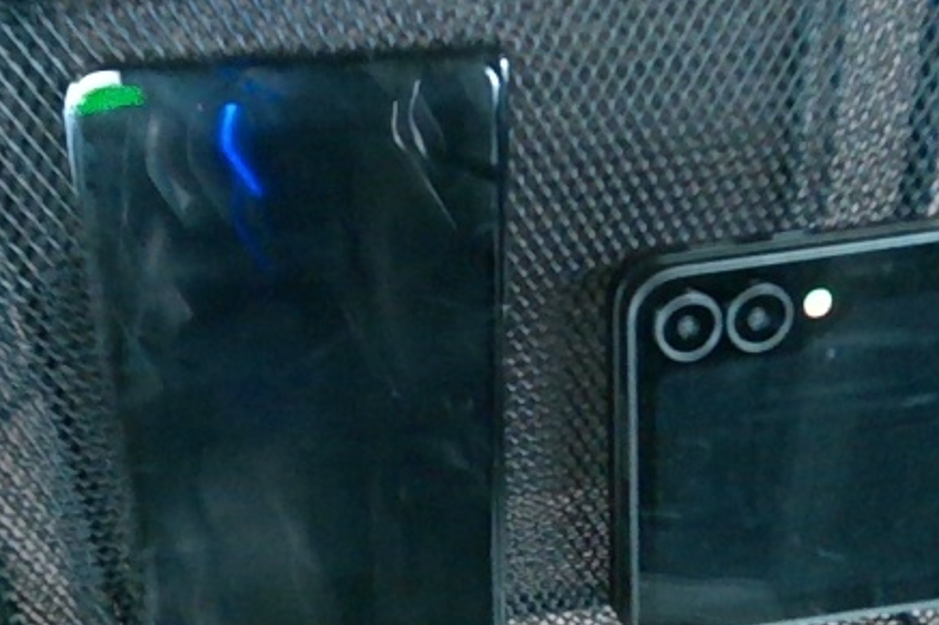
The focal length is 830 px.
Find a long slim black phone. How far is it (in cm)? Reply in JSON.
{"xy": [286, 426], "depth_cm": 16.7}
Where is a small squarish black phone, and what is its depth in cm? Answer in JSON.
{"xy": [802, 443], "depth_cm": 16.1}
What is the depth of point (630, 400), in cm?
15.7
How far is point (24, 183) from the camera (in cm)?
17.3
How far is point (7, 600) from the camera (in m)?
0.183
